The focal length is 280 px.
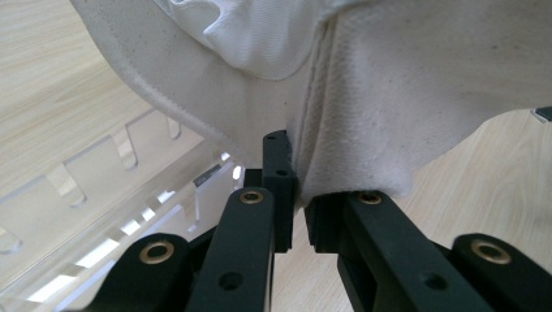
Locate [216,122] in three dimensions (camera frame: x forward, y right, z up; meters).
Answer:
(0.156, -0.033, 0.018)

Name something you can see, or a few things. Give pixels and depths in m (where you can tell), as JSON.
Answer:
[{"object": "cloth", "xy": [417, 98], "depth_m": 0.071}, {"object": "clear plastic plate", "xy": [98, 195]}]

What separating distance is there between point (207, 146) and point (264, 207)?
18.8 centimetres

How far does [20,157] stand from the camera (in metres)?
0.217

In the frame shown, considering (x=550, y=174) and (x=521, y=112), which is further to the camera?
(x=521, y=112)

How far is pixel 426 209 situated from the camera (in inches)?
9.93

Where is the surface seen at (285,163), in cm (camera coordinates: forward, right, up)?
(9.2, 0.3, -0.2)

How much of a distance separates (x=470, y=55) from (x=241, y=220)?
0.063m

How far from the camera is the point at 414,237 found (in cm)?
6.3

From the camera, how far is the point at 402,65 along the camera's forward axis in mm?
65

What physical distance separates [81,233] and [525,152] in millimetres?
433

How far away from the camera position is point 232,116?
6.25 inches

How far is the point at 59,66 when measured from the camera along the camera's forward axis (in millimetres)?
270

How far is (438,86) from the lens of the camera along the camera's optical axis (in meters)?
0.069

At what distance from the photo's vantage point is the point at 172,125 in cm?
20.6

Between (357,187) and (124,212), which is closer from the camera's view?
(357,187)

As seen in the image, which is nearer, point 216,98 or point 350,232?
point 350,232

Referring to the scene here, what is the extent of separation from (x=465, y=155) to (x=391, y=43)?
0.293 meters
